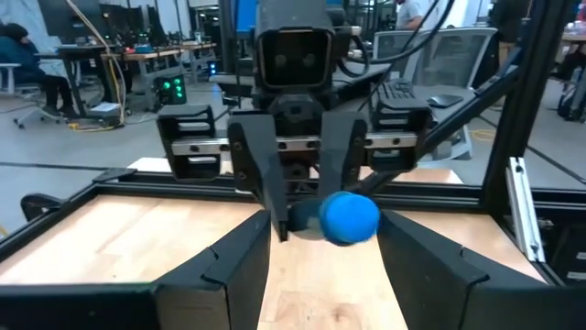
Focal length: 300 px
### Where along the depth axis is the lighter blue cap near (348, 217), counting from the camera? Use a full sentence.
Seen from the camera, the lighter blue cap near (348, 217) lies at a depth of 4 inches.

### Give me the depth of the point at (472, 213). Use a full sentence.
The point at (472, 213) has a depth from the camera of 20 inches.

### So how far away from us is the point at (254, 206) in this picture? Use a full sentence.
The camera is separated from the point at (254, 206) by 21 inches.

